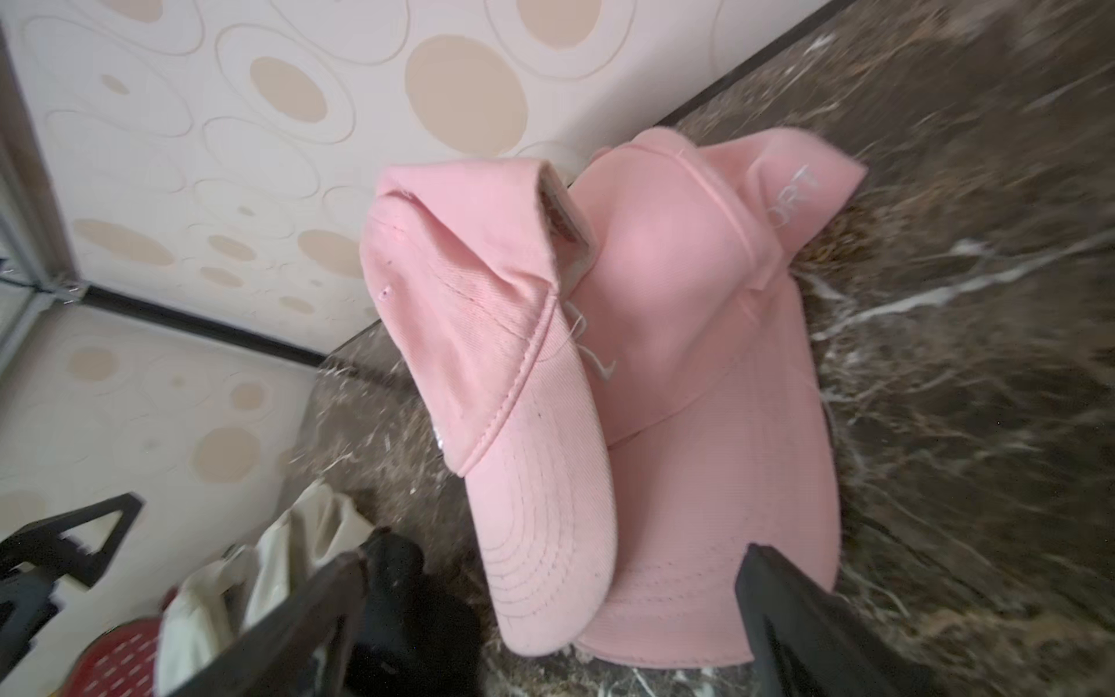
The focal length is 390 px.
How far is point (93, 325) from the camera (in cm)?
68.7
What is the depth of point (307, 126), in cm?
37.6
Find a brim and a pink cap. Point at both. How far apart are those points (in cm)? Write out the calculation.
Brim: at (540, 480), depth: about 15.6 cm
Pink cap: at (478, 243), depth: about 14.6 cm
Offset in the image plane: about 8.9 cm
Depth offset = 15.6 - 14.6 = 1.0 cm
Total distance = sqrt(offset in the image plane^2 + depth offset^2) = sqrt(8.9^2 + 1.0^2) = 9.0 cm
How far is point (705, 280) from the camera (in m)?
0.14
